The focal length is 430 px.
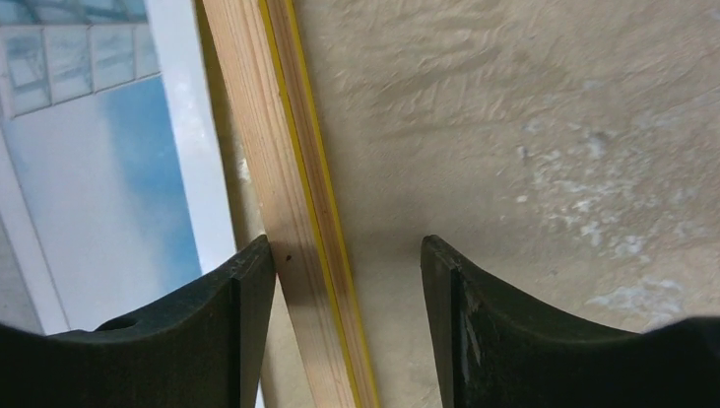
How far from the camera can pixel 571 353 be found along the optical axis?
0.049 metres

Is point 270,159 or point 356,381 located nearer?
point 270,159

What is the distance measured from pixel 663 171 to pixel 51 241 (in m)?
0.215

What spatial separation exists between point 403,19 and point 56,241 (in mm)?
147

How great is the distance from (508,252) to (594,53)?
0.226 ft

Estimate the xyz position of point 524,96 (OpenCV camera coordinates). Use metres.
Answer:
(0.051, -0.034, 0.133)

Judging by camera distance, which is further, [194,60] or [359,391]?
[359,391]

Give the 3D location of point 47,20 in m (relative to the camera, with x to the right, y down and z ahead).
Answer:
(-0.097, -0.057, 0.129)

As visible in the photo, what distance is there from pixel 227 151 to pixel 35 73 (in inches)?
2.57

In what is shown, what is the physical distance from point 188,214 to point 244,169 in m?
0.026

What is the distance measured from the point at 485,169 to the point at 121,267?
5.36 inches

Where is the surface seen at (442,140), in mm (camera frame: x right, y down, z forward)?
(27, -21, 140)

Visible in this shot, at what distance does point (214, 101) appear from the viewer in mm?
138

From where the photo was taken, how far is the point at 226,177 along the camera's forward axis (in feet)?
0.478

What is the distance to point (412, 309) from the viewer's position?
6.38 inches

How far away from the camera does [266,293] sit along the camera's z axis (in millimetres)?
130

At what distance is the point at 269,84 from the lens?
0.119 meters

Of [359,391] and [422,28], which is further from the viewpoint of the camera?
[359,391]

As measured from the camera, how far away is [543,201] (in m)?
0.144

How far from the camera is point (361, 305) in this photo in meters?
0.162

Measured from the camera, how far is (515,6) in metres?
0.125
